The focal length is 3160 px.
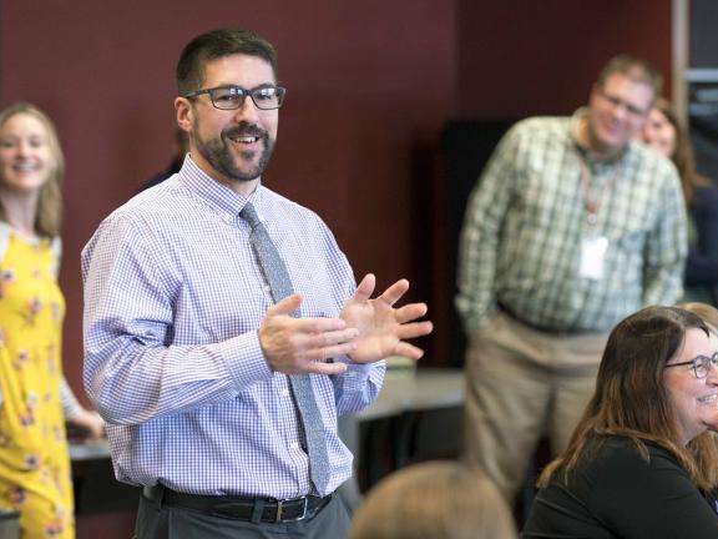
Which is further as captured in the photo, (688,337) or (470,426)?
(470,426)

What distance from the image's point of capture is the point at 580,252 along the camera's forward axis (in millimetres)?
10258

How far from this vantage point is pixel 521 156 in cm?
1036

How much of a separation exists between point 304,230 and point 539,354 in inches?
180

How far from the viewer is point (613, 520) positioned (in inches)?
228

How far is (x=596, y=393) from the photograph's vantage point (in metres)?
6.18

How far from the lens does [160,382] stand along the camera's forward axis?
507cm

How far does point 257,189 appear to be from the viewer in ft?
18.7

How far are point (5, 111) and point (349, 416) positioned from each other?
1.56m

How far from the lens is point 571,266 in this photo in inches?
403

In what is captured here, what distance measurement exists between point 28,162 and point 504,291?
183 cm

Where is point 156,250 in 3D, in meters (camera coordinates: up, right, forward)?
(0.03, -0.34, 5.31)

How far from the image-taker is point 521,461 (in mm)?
10658

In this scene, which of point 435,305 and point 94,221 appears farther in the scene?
point 435,305

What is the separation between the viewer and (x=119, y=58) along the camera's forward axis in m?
11.1

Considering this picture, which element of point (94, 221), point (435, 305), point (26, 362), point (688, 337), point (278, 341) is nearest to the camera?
point (278, 341)

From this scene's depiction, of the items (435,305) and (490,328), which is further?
(435,305)

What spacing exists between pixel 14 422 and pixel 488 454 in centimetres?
199

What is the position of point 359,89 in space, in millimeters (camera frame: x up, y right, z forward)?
(742, 3, 13009)

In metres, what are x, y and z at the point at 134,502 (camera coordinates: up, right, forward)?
(-0.80, -0.77, 10.83)

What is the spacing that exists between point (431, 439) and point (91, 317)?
279 inches

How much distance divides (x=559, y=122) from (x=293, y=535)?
5189 mm

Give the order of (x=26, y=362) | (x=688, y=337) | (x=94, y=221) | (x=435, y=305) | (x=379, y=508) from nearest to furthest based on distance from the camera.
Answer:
(x=379, y=508), (x=688, y=337), (x=26, y=362), (x=94, y=221), (x=435, y=305)
